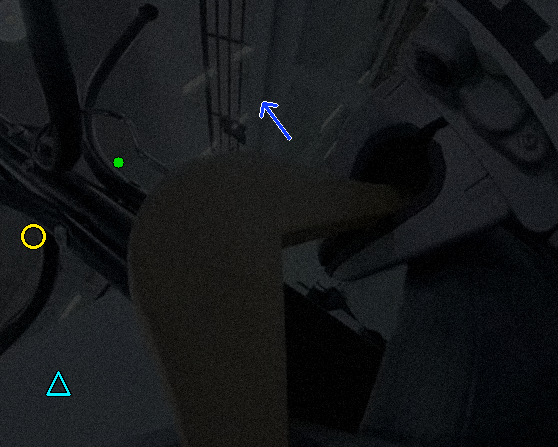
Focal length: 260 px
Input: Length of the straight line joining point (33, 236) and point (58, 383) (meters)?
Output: 4.36m
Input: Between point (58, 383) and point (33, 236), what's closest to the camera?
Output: Point (58, 383)
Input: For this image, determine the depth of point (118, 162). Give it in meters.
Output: 5.62m
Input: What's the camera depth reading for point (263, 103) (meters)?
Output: 3.68m
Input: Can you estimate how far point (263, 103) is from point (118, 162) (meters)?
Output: 4.05m
